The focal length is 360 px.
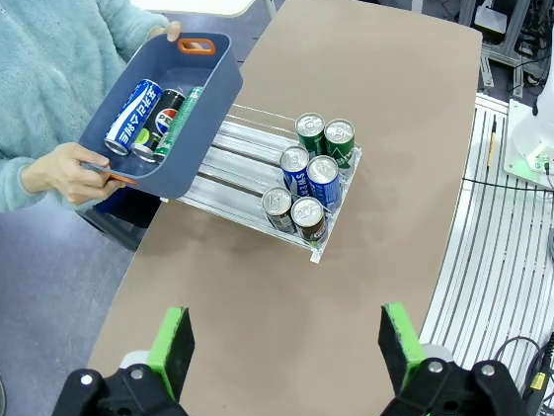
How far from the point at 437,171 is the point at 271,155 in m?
0.356

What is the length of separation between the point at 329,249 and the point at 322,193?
12.4 cm

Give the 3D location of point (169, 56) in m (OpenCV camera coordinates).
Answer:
(-0.216, -0.300, 0.643)

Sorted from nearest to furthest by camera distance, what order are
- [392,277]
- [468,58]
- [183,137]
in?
[183,137] < [392,277] < [468,58]

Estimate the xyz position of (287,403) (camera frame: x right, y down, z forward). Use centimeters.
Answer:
(1.8, 35.2, 57.3)

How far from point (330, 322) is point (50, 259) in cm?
191.8

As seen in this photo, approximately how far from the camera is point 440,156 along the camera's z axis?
69.0 centimetres

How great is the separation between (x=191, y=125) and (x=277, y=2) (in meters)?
2.273

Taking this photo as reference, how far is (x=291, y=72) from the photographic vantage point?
33.13 inches

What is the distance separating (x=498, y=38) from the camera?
162.3cm

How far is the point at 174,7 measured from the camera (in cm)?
108.7

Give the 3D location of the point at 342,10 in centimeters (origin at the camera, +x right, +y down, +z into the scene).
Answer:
(18.6, -57.1, 90.6)

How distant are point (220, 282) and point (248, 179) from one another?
0.727ft

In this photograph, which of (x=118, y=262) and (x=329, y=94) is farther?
(x=118, y=262)

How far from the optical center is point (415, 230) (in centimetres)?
64.6

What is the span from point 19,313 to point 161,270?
70.49 inches

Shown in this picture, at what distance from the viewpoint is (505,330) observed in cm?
65.0

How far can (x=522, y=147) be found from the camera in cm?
76.2

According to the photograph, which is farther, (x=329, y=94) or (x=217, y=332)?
(x=329, y=94)

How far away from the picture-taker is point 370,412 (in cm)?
54.0

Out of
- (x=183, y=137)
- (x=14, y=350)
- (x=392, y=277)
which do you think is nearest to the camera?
(x=183, y=137)

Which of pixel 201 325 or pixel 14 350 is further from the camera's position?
pixel 14 350

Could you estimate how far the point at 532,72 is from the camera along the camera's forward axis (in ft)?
5.258
